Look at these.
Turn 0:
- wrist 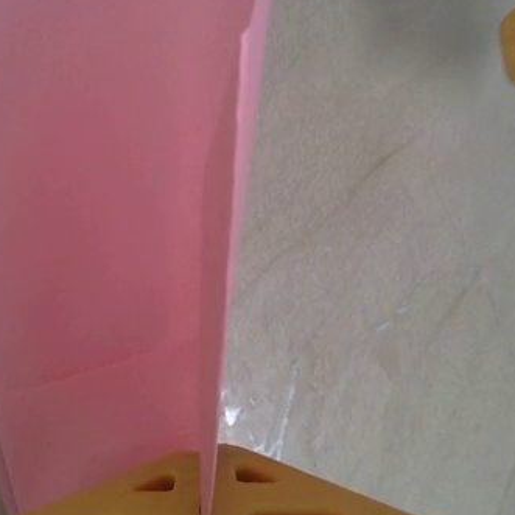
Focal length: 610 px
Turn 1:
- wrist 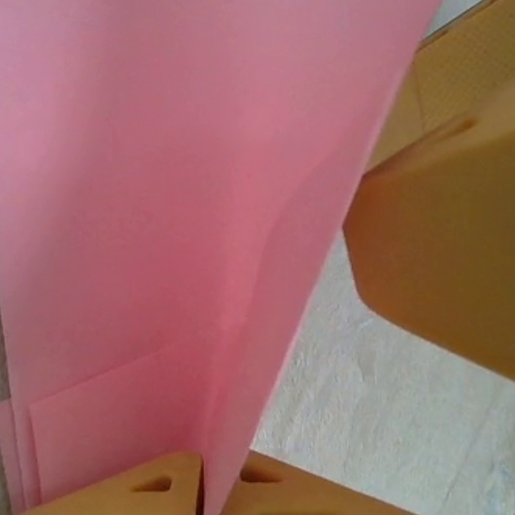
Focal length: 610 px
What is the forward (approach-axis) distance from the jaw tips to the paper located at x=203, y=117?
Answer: 2.8cm.
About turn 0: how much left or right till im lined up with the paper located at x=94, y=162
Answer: 2.0cm left.
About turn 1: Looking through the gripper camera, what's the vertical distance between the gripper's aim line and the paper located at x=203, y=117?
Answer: 4.8cm up.
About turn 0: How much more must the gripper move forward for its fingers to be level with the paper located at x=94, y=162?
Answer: 3.9cm.
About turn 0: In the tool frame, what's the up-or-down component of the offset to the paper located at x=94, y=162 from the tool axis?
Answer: 3.7cm up.
